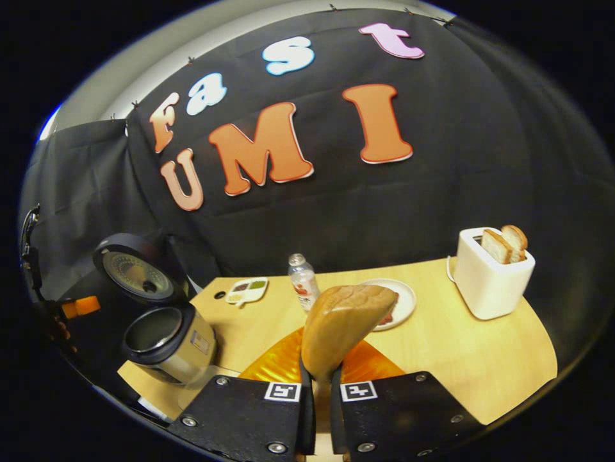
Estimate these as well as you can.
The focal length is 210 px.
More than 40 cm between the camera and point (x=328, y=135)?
yep

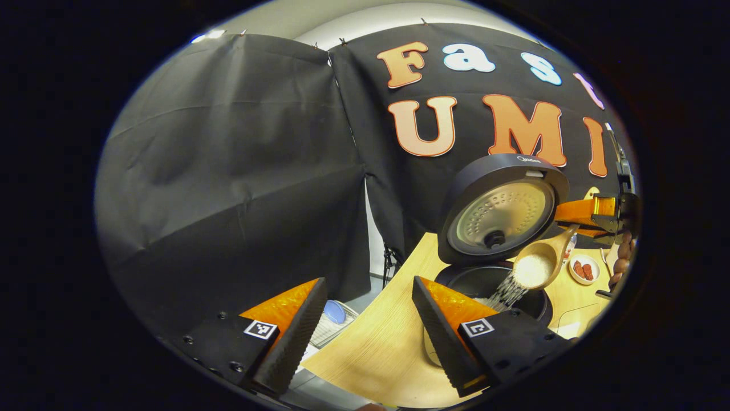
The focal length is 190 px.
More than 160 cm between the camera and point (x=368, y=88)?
nope

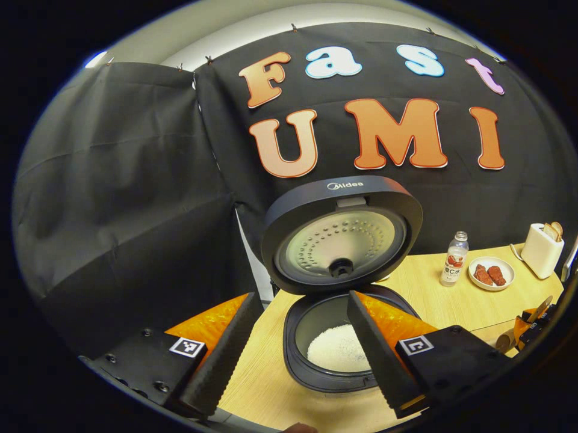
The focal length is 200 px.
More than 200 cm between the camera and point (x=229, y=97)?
nope

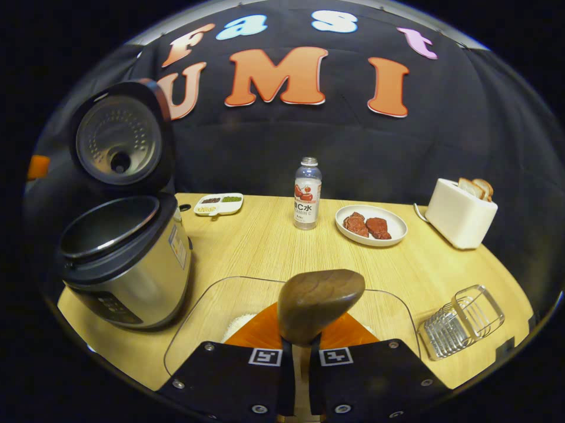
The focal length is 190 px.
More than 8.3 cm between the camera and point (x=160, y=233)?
yep

